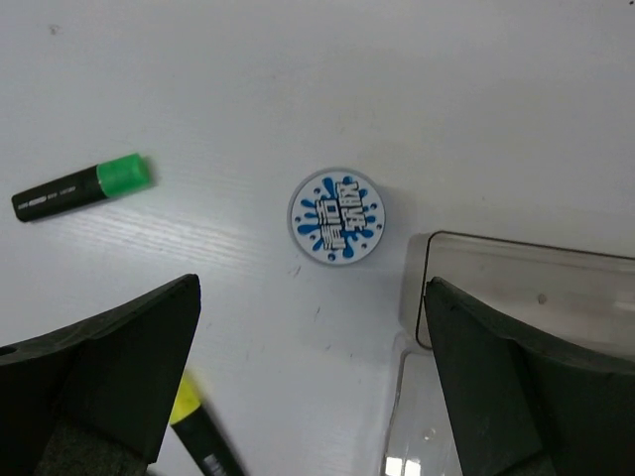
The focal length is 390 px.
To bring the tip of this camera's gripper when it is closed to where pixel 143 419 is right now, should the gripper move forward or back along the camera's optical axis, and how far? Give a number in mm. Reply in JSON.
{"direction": "back", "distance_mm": 44}

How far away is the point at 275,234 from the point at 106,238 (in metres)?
0.14

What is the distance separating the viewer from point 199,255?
30.9 cm

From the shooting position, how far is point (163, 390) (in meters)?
0.12

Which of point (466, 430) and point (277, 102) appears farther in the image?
point (277, 102)

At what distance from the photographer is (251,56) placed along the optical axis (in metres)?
0.31

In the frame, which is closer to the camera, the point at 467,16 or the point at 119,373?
the point at 119,373

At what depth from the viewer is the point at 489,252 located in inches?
12.23

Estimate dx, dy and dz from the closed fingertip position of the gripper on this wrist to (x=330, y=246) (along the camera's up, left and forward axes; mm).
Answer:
(12, -9, 92)

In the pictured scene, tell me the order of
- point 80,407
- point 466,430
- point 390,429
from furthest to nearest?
1. point 390,429
2. point 466,430
3. point 80,407

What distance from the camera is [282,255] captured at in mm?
310

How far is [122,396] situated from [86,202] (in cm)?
25.5

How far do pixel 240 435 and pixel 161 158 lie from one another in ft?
0.75

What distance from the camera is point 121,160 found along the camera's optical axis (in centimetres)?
29.6

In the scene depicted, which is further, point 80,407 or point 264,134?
point 264,134

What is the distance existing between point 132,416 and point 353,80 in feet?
0.93

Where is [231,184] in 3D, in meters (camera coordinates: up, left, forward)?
(0.040, 0.075, 0.311)

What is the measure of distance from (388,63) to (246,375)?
275 millimetres

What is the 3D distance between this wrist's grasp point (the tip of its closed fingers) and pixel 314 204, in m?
0.10

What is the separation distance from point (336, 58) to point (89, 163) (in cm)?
21.6

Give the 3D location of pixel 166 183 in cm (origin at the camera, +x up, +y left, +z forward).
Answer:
(4.1, 12.8, 31.0)

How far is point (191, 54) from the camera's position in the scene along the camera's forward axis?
313 mm

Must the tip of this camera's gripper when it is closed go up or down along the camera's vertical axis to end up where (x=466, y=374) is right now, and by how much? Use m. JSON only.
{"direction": "down", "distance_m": 0.018}

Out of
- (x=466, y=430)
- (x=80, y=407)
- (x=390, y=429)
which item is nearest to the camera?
(x=80, y=407)

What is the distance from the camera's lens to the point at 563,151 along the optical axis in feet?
1.03

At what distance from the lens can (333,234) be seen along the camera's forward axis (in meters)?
0.24

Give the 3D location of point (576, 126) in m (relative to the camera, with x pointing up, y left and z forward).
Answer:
(0.089, -0.206, 0.316)
